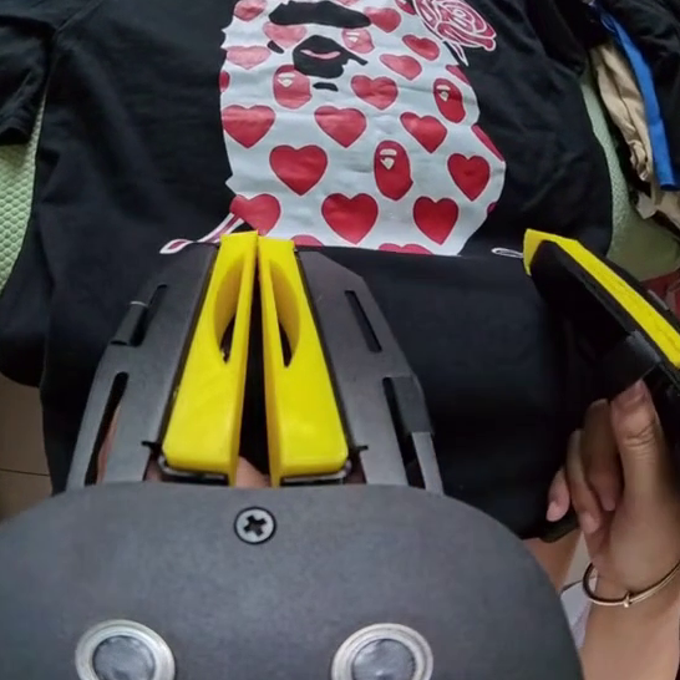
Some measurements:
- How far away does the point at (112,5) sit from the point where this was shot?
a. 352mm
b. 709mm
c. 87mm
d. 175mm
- d.
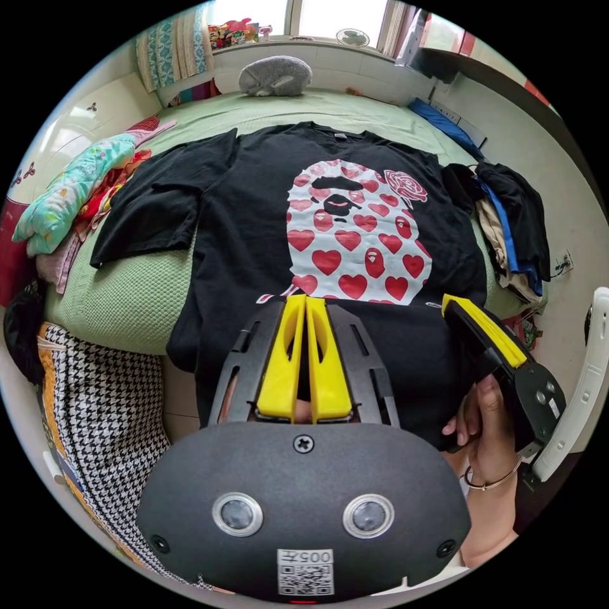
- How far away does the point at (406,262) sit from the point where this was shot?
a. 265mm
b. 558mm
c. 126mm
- a.
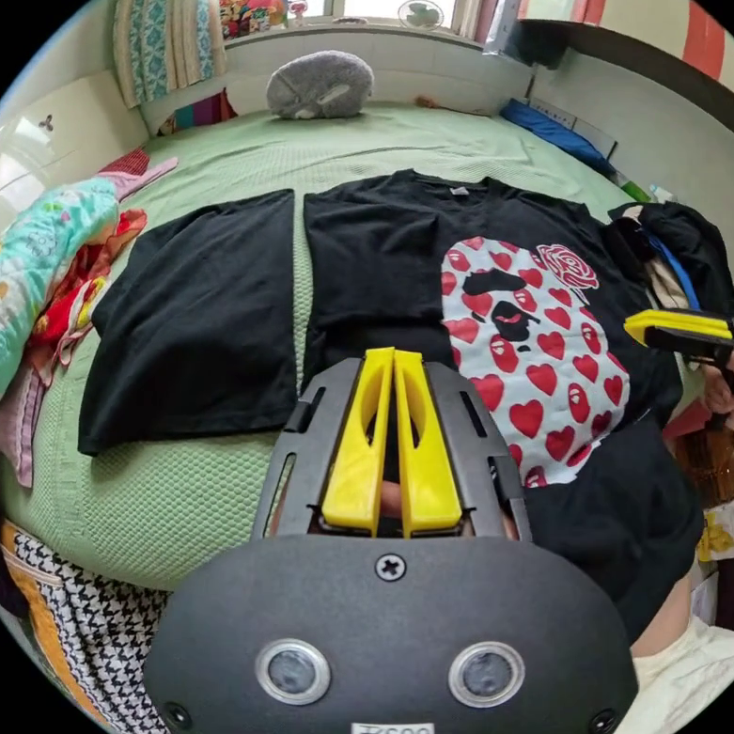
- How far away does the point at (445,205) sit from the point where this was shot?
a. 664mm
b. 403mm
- b.
